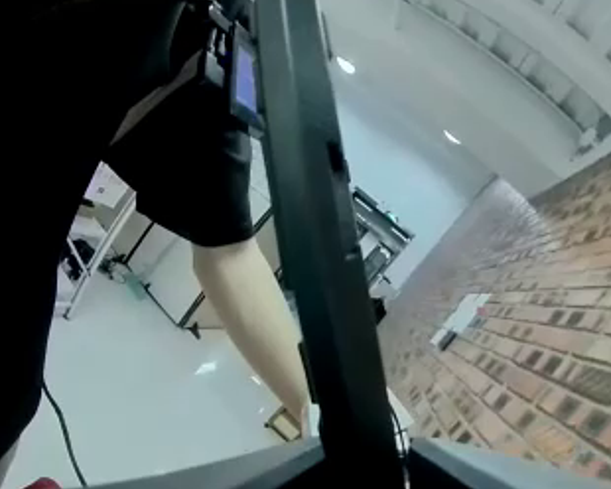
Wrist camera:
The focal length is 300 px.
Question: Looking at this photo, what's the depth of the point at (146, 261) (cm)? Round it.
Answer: Maybe 324 centimetres.

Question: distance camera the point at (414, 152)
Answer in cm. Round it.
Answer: Its depth is about 441 centimetres.

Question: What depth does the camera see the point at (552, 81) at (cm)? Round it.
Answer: The depth is 131 centimetres.

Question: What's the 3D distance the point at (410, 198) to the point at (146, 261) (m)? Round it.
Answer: I get 3.61 metres.

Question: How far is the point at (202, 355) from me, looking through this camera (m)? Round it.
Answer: 2.81 metres, roughly.

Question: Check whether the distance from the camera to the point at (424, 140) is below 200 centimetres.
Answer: no

